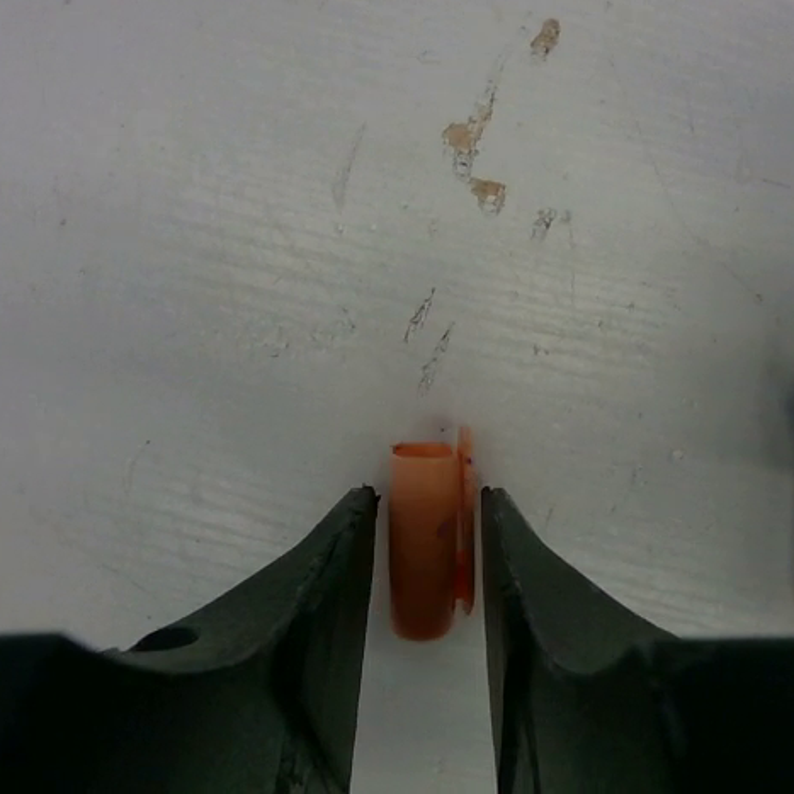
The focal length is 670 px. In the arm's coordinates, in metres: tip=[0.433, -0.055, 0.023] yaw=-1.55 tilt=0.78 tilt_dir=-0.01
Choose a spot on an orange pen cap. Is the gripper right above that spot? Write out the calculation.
Orange pen cap: pixel (422, 548)
Going straight down, the gripper lands at: (438, 500)
Gap right in the picture ≈ -0.003 m
Gap up in the picture ≈ -0.007 m
Picture right, in the arm's axes = (cos(yaw), sin(yaw)) = (cos(-1.55), sin(-1.55)) = (0.021, -1.000)
Picture up, in the arm's axes = (-sin(yaw), cos(yaw)) = (1.000, 0.021)
Move = gap right · picture right + gap up · picture up = -0.003 · (0.021, -1.000) + (-0.007) · (1.000, 0.021) = (-0.007, 0.003) m
New position = tip + move = (0.433, -0.055) + (-0.007, 0.003) = (0.426, -0.052) m
Length of the move = √((-0.007)² + 0.003²) = 0.008 m
Lined up (within 0.02 m)? 0.008 < 0.02, so yes
